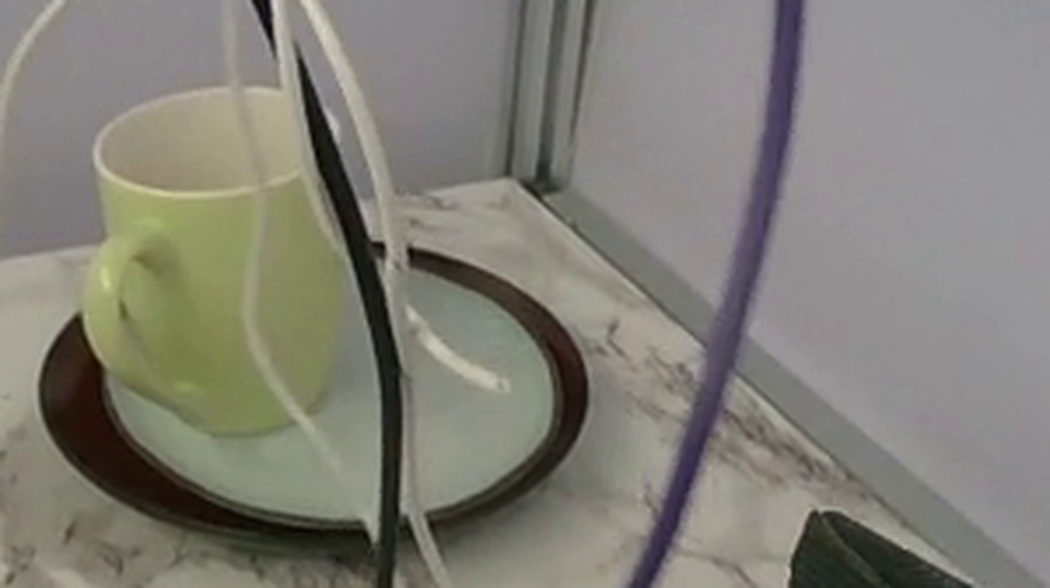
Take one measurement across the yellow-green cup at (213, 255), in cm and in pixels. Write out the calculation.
Real span ≈ 12.1 cm
Edges: (213, 89), (213, 432)
Span in pixels = 432 - 89 = 343 px
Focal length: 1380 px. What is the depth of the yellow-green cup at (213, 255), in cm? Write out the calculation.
Distance = focal length * real span / span in pixels = 1380 * 12.1 / 343 = 48.7 cm
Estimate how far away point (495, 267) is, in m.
0.647
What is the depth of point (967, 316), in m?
0.521
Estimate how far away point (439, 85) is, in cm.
73.7
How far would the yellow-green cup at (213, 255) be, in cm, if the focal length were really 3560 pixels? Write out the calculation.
Distance = focal length * real span / span in pixels = 3560 * 12.1 / 343 = 125.6 cm
